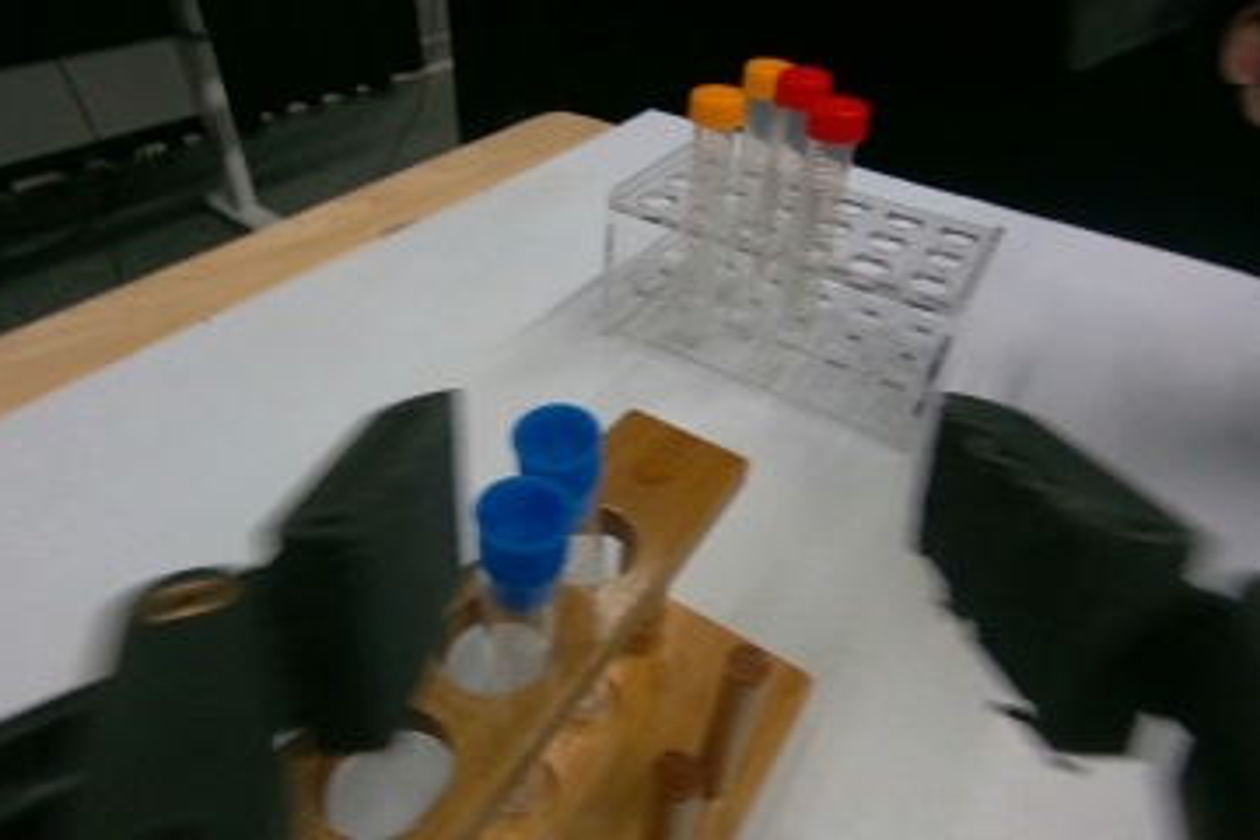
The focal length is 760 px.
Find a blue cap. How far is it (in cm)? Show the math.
Position in the image: (526, 509)
Opposite edges: (501, 602), (535, 477)
Apparent span = √((535 - 501)² + (602 - 477)²) = 130 px
Actual span ≈ 2.1 cm
Depth = focal length · actual span / apparent span = 760 · 2.1 / 130 = 12.3 cm
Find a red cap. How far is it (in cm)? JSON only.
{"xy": [838, 124], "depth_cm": 27.0}
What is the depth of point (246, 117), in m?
2.117
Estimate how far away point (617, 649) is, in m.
0.152
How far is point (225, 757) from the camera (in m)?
0.049
